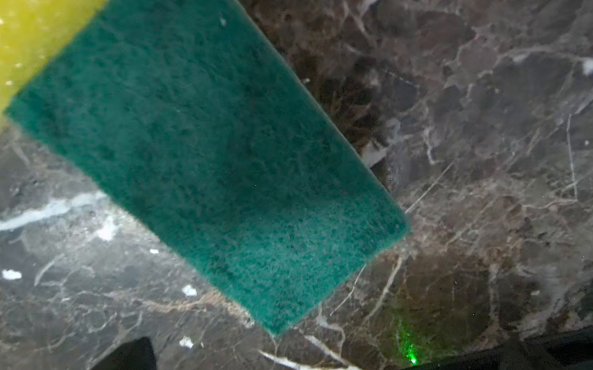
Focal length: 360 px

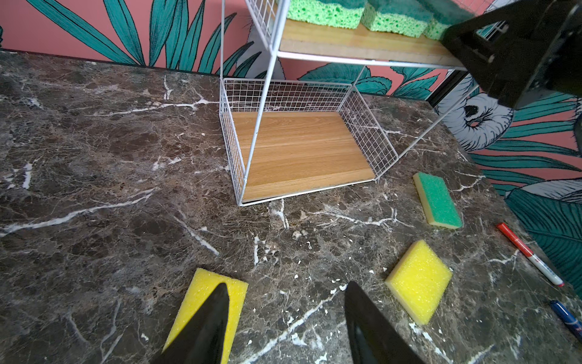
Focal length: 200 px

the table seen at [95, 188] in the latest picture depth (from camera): 290 millimetres
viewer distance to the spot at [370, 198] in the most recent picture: 425 millimetres
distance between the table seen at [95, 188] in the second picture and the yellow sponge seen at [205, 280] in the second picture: 203 millimetres
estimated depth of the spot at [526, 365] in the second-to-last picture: 82 millimetres
